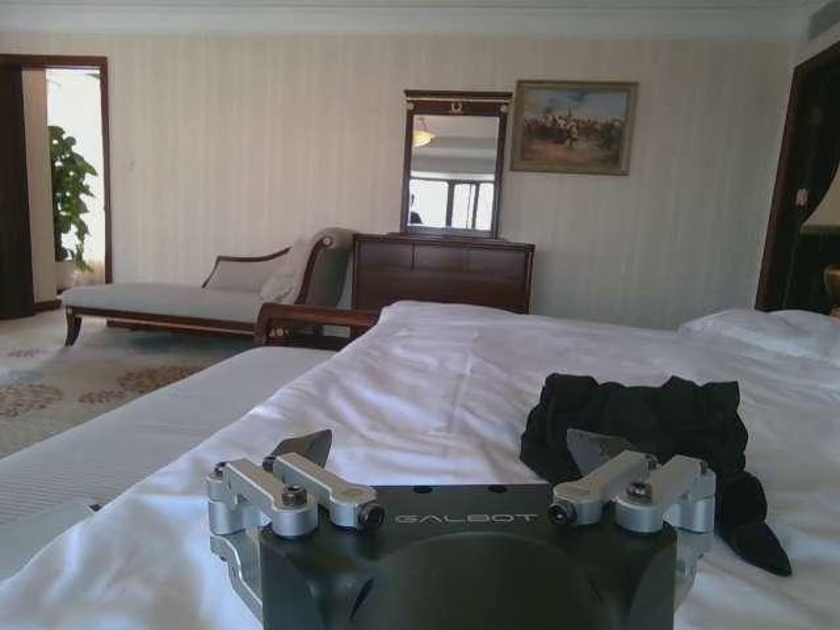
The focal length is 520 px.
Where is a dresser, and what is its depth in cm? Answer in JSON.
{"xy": [486, 272], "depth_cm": 320.5}
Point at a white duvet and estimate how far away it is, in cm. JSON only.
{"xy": [424, 403], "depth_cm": 71.7}
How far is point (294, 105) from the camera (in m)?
3.690
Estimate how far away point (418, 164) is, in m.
3.595
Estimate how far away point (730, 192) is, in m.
3.388
